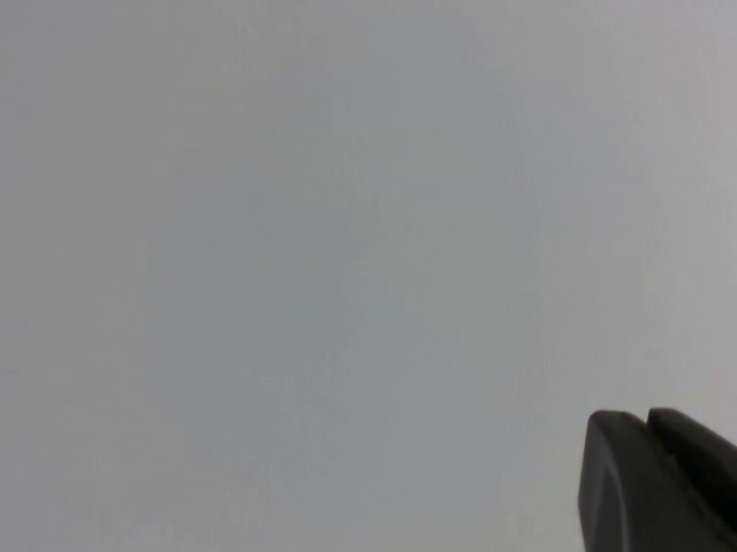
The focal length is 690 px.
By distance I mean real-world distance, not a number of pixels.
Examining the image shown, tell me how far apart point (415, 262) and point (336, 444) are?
0.15 metres

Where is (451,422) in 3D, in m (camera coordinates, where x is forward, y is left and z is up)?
(0.521, -0.066, -0.103)

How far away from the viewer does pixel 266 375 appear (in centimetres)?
51.9

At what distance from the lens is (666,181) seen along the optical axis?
1.671ft

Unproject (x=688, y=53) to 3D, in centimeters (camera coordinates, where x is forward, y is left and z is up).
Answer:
(50.4, -23.3, 16.7)

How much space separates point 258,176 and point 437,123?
0.445 ft

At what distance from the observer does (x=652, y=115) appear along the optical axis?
50.6 centimetres

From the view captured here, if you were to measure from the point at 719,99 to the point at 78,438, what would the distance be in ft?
1.74

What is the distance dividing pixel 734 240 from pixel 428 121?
23.9cm

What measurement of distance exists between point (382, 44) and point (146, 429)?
0.33m

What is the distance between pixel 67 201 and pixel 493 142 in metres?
0.31

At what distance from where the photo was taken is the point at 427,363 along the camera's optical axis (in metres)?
0.52

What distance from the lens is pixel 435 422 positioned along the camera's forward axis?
52.2 centimetres

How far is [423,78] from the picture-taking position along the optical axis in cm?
50.3

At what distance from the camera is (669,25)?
50.3cm

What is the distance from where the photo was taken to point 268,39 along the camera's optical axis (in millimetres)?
501

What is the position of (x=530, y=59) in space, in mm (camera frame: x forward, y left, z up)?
(503, -119, 163)

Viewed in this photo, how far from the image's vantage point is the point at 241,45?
50.1 centimetres
